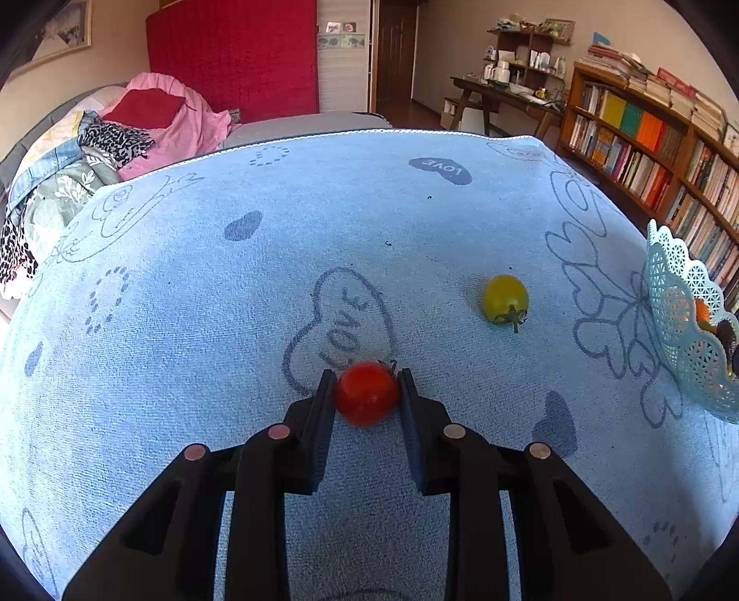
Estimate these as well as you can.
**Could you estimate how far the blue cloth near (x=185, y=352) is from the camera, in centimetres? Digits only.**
13.3

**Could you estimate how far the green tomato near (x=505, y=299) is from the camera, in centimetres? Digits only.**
13.9

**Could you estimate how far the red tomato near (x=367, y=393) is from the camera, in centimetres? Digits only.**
10.6

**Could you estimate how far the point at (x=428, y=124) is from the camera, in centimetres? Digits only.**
298.8

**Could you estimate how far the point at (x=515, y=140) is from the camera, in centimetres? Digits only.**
40.9

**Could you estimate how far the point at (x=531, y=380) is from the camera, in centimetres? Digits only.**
13.1

